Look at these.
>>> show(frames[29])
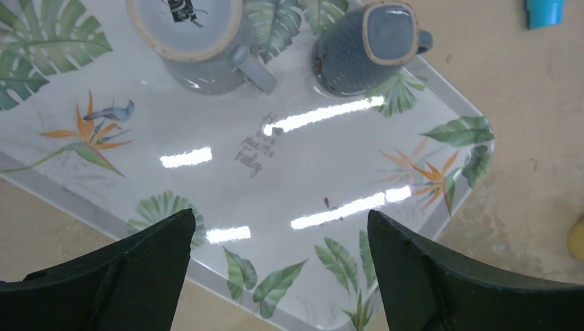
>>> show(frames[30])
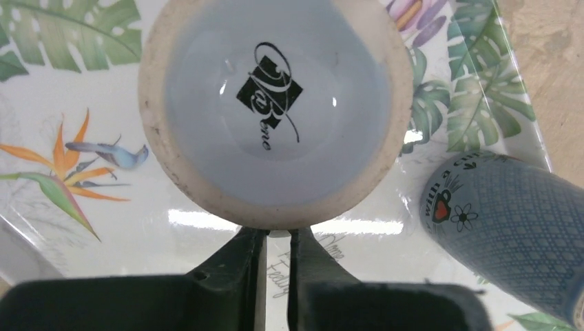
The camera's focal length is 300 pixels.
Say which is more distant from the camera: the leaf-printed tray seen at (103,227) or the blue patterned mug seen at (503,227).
The leaf-printed tray.

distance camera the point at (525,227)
0.125 meters.

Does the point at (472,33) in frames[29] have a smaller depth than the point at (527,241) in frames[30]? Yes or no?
No.

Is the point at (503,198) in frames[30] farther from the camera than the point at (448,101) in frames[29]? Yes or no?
No.

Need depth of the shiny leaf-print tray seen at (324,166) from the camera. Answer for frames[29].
0.301 meters.

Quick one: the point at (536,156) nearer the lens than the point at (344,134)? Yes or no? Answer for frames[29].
No.

